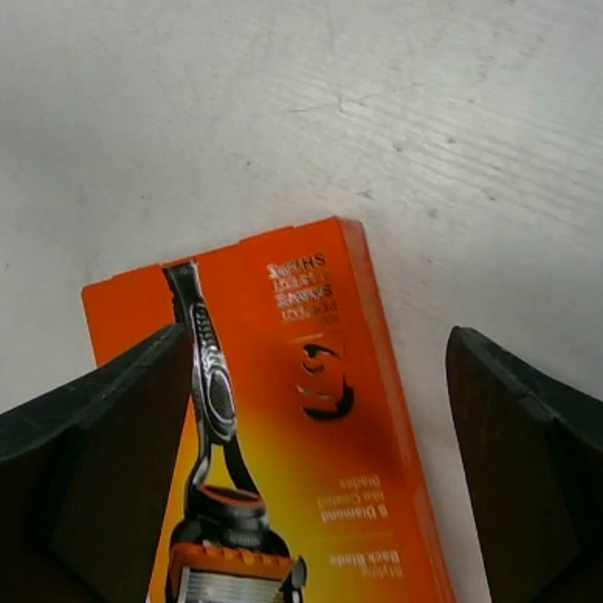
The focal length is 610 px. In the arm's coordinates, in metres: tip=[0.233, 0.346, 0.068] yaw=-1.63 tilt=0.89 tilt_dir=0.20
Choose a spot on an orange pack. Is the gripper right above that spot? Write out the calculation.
Orange pack: pixel (299, 515)
Where the gripper would land: (351, 311)
Offset right in the picture ≈ -0.016 m
Offset up in the picture ≈ -0.066 m
Picture right, in the arm's axes = (cos(yaw), sin(yaw)) = (cos(-1.63), sin(-1.63)) = (-0.059, -0.998)
Picture up, in the arm's axes = (-sin(yaw), cos(yaw)) = (0.998, -0.059)
Move = offset right × picture right + offset up × picture up = -0.016 × (-0.059, -0.998) + (-0.066) × (0.998, -0.059) = (-0.065, 0.020) m
Goal = tip + move = (0.233, 0.346) + (-0.065, 0.020) = (0.168, 0.366) m
Length of the move = √((-0.065)² + 0.020²) = 0.068 m
Lined up (within 0.02 m)? 0.068 ≥ 0.02, so no
